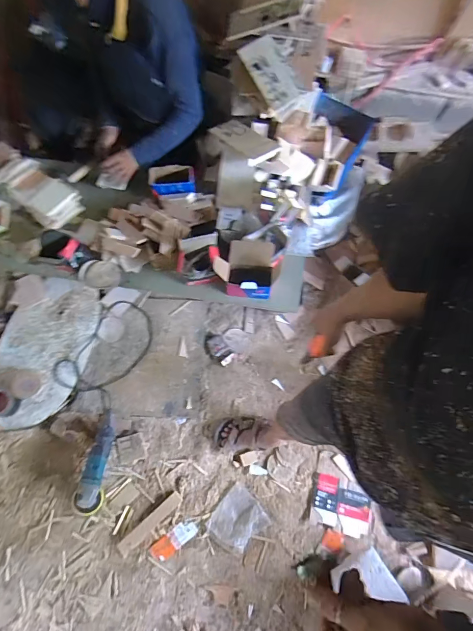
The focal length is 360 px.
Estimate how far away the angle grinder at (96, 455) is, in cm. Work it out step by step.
Edges: (110, 410), (78, 511)
Real size ≈ 36.6 cm
Size in the image = √((110 − 78)² + (511 − 410)²) = 106 px
Distance from the camera = focal length × real size ÷ size in the image = 360 × 36.6 ÷ 106 = 124.3 cm
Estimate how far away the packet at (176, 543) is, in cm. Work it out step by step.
Edges: (152, 558), (195, 522)
Real size ≈ 18.6 cm
Size in the image = √((195 − 152)² + (558 − 522)²) = 56 px
Distance from the camera = focal length × real size ÷ size in the image = 360 × 18.6 ÷ 56 = 119.6 cm
